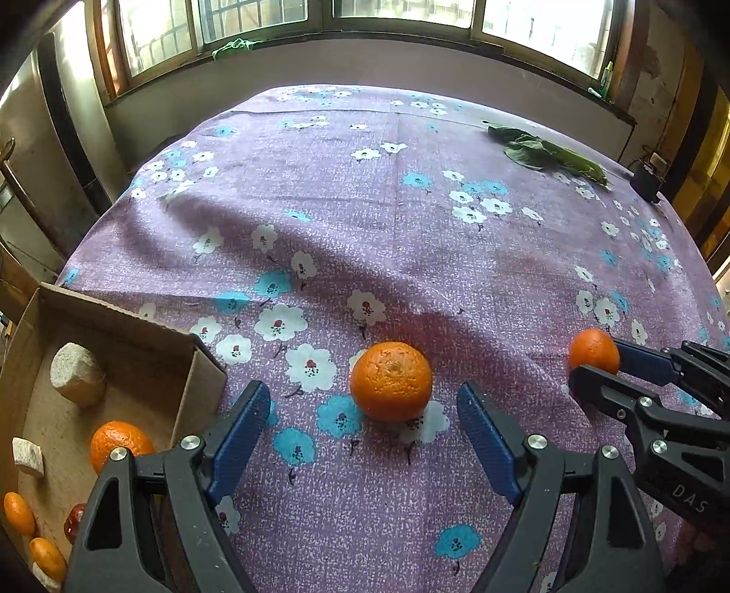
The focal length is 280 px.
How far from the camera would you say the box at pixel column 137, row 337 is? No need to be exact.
about 0.11 m
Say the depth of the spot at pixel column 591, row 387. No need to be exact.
about 0.10 m
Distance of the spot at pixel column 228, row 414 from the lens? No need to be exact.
about 0.09 m
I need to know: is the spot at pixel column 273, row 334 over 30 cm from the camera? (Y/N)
N
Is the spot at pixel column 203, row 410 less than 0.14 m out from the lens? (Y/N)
Y
